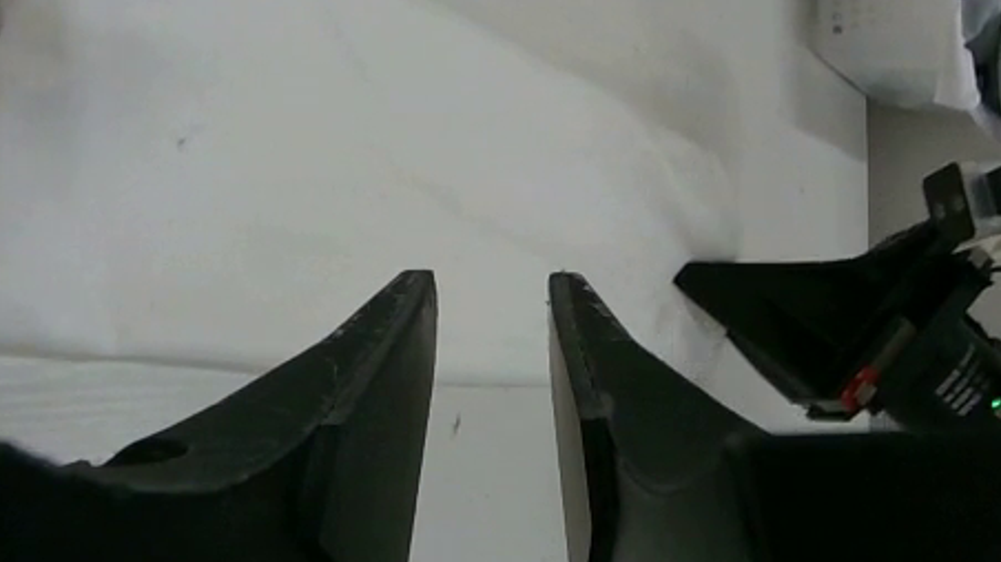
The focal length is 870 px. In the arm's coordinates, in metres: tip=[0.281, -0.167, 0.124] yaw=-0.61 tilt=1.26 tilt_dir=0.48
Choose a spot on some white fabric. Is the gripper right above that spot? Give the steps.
White fabric: at (224, 129)
Spot straight below the gripper: (130, 296)
Gap right in the picture ≈ 0.025 m
Gap up in the picture ≈ 0.045 m
Picture right, in the arm's axes = (cos(yaw), sin(yaw)) = (cos(-0.61), sin(-0.61)) = (0.820, -0.573)
Picture up, in the arm's axes = (-sin(yaw), cos(yaw)) = (0.573, 0.820)
Move = gap right × picture right + gap up × picture up = 0.025 × (0.820, -0.573) + 0.045 × (0.573, 0.820) = (0.046, 0.023) m
Target = tip + move = (0.281, -0.167) + (0.046, 0.023) = (0.327, -0.144) m
Length of the move = √(0.046² + 0.023²) = 0.051 m
Lined up (within 0.02 m)? 0.051 ≥ 0.02, so no
